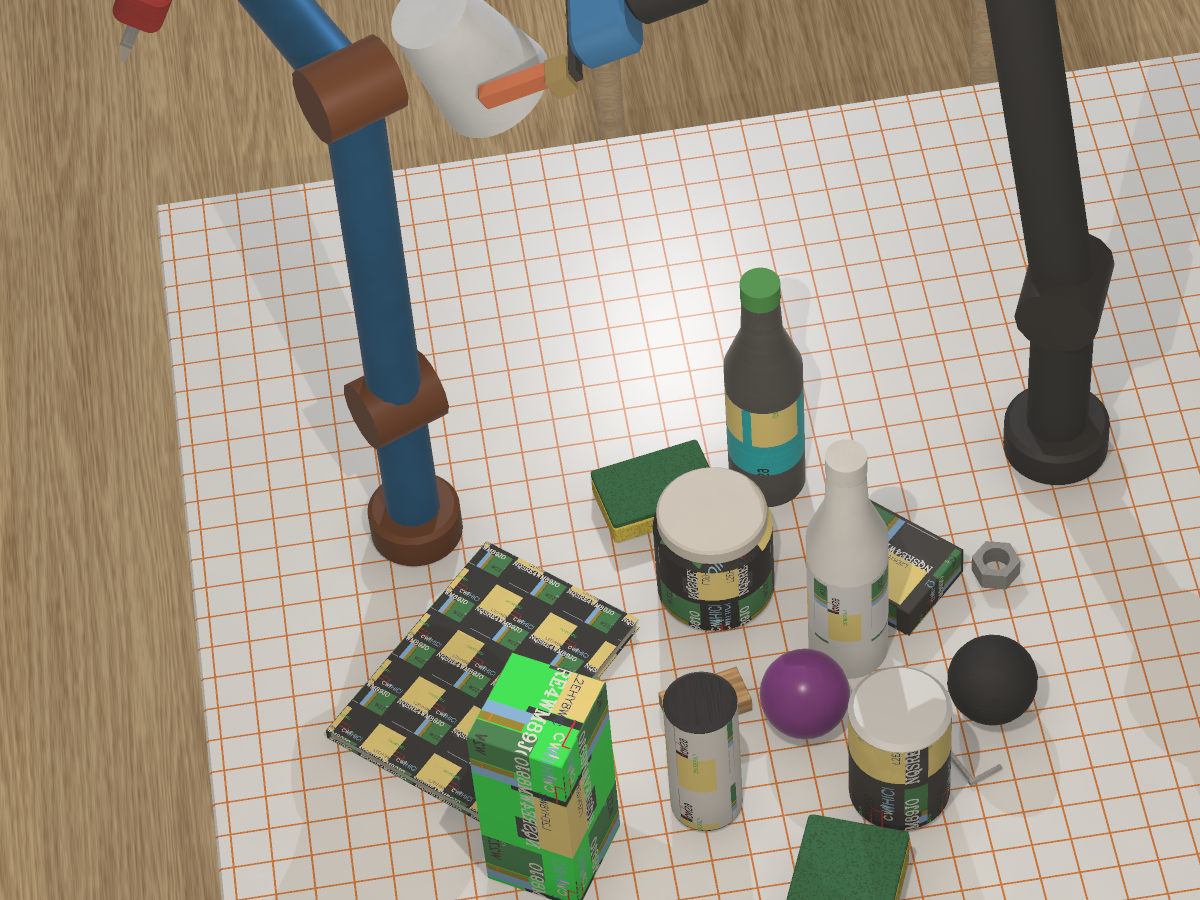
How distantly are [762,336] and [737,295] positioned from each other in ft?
0.915

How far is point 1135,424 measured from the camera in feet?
9.606

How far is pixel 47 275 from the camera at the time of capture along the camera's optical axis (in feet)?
13.088

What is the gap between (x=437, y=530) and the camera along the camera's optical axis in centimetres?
285.9

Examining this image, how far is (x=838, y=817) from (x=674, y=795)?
123 millimetres

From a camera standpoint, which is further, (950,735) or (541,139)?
(541,139)

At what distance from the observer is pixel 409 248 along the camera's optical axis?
3.089 metres

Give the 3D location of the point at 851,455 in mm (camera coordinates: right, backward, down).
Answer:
(178, -2631, 4)

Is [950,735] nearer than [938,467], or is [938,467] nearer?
[950,735]

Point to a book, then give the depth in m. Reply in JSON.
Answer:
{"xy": [465, 663], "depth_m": 2.808}

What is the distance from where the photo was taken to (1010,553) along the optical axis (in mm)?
2835

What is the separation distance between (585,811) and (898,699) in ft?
0.776

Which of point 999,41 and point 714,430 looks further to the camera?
point 714,430

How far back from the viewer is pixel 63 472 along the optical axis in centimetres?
381.8

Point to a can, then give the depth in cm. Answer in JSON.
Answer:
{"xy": [899, 748], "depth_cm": 262.1}

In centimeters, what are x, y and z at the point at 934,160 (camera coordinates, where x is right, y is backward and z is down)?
(28.0, -311.7, -24.2)

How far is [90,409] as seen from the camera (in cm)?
386.8

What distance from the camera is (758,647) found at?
110.82 inches

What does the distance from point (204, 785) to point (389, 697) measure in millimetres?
816
